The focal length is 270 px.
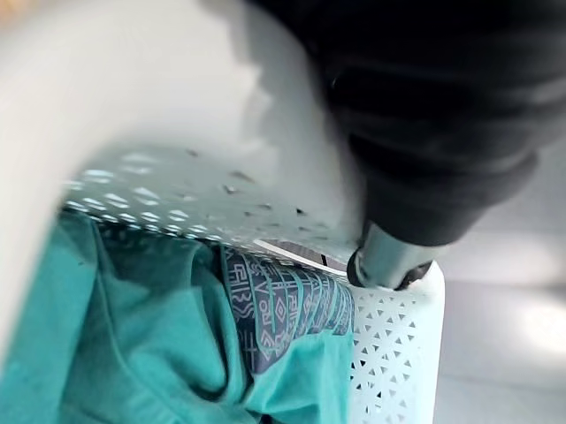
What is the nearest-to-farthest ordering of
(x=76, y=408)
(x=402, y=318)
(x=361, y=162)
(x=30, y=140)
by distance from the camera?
(x=30, y=140) → (x=361, y=162) → (x=76, y=408) → (x=402, y=318)

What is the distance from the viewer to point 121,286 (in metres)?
0.102

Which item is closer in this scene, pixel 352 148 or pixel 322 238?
pixel 352 148

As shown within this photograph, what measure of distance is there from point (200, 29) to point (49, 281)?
8.9cm

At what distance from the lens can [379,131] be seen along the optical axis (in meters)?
0.052

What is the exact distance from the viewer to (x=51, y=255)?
3.36 inches

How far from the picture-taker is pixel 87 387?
0.287 ft

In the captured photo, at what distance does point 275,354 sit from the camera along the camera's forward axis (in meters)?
0.136

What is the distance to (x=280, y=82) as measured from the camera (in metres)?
0.049

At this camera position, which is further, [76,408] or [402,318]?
[402,318]

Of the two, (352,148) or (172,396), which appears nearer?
(352,148)

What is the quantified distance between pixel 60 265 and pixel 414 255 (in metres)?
0.116

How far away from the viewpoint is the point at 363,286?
12.9cm

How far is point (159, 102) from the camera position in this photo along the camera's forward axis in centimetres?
4.6

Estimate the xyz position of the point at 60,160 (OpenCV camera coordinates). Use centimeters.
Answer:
(-4.0, -1.1, 4.7)

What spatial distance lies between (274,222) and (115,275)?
0.067 metres

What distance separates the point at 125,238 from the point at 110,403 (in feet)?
0.215

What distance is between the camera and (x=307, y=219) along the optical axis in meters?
0.079

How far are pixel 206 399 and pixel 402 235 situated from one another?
0.108 metres

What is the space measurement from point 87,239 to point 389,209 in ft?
0.355

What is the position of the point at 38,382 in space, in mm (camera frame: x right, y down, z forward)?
(-74, 48, 77)

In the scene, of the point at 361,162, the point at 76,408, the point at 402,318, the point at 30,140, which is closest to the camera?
the point at 30,140

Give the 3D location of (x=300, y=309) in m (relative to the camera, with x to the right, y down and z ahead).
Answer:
(0.006, 0.053, 0.157)
